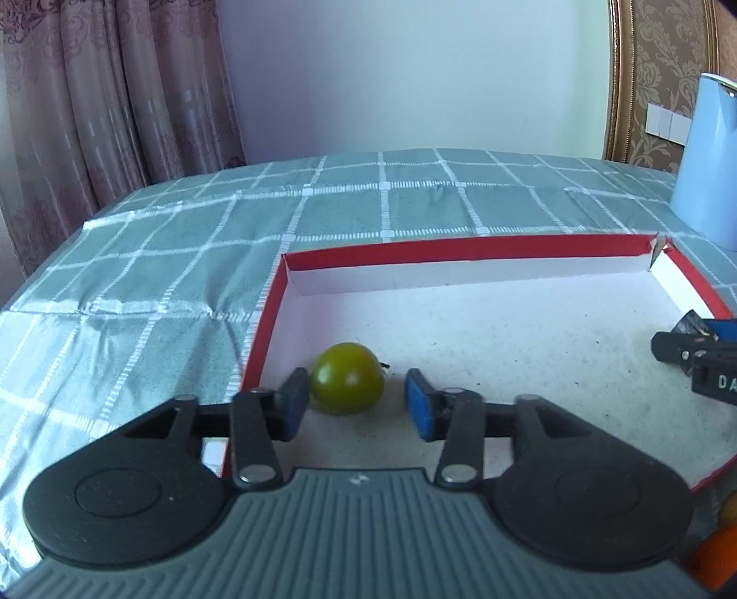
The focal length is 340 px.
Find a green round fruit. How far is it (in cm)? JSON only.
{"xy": [346, 377], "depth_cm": 14.0}
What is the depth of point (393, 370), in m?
0.184
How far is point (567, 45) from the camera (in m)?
0.646
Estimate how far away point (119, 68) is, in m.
0.593
